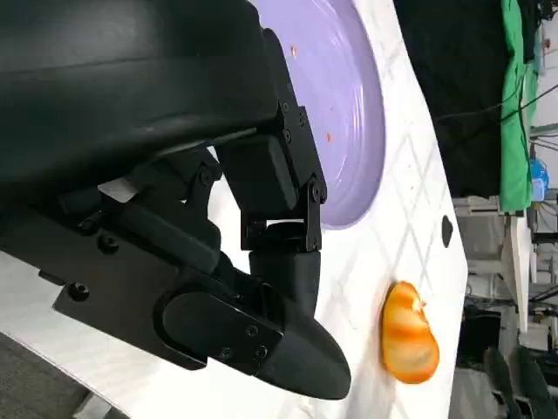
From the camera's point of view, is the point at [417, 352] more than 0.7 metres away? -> Nope.
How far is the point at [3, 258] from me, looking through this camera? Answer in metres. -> Approximately 0.123 metres.
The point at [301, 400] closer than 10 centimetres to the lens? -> Nope.
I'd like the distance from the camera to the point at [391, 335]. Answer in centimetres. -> Approximately 36.5 centimetres.
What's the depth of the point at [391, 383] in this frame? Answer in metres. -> Approximately 0.402 metres.
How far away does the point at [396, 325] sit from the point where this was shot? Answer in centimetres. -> Approximately 36.5 centimetres.
